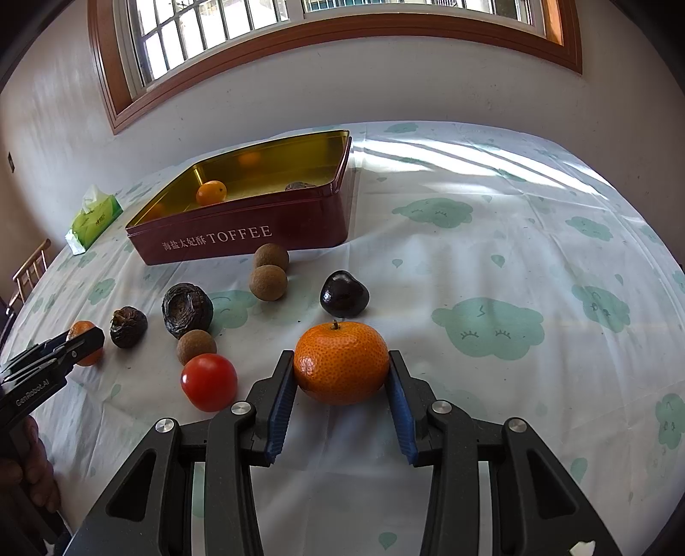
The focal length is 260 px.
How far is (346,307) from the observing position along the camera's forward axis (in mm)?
145

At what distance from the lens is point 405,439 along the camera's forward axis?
0.241ft

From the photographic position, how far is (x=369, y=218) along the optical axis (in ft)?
0.72

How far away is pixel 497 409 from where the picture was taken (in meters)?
0.10

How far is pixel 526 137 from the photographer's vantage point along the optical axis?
0.38 m

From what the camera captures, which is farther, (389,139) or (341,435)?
(389,139)

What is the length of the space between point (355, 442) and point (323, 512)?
0.121ft

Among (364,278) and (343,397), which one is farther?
(364,278)

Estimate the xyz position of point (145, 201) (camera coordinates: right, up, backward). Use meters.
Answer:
(-0.410, 0.191, -0.418)

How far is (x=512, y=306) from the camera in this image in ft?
0.46

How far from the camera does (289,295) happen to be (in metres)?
0.17

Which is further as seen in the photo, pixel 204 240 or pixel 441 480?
pixel 204 240

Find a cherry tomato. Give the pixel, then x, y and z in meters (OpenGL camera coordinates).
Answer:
(209, 382), at (-0.064, -0.044, -0.111)

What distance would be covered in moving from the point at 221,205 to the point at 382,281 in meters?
0.13

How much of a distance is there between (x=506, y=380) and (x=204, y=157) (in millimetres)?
697

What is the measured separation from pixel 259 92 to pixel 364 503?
792mm

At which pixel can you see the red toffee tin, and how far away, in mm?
[240, 238], 202 mm

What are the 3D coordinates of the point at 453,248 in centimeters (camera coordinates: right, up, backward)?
(8.3, 3.2, -18.1)

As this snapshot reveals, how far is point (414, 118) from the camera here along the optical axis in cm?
53.5

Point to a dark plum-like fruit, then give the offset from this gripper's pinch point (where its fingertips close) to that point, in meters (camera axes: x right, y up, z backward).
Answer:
[343,294], offset (0.001, 0.035, -0.015)
